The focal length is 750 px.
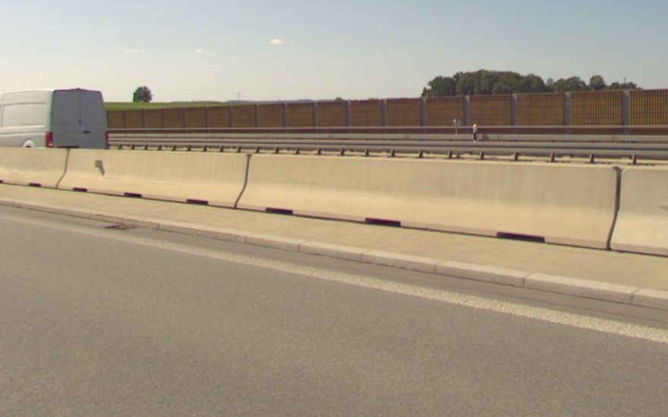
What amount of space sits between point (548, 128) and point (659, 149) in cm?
441

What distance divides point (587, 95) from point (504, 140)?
295 centimetres

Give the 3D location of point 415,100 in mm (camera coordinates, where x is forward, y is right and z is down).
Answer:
(27843, 3075, -3907)

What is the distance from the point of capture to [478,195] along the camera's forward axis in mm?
8466

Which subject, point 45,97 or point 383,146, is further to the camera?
point 383,146

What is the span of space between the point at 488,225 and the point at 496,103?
17.8 metres

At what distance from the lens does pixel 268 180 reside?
1117 centimetres

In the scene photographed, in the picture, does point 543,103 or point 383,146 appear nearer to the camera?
point 543,103

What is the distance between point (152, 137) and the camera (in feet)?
71.2

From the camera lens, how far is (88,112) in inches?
833

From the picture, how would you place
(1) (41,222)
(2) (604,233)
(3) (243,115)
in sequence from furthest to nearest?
(3) (243,115)
(1) (41,222)
(2) (604,233)

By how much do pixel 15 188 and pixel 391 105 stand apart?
1525cm

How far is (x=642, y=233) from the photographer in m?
6.90

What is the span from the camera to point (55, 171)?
1618 cm

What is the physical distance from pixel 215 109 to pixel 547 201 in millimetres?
30677

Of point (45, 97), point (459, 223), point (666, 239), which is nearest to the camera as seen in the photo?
point (666, 239)

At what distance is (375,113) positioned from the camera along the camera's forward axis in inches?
1158

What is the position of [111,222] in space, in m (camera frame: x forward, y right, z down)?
(11.86, -3.33, 0.17)

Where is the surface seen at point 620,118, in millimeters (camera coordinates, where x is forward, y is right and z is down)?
(22138, 8707, -2610)

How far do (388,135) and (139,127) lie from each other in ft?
35.0

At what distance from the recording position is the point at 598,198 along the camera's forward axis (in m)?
7.41

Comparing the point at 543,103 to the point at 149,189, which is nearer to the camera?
the point at 149,189

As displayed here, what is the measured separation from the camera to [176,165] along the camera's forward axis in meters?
12.9
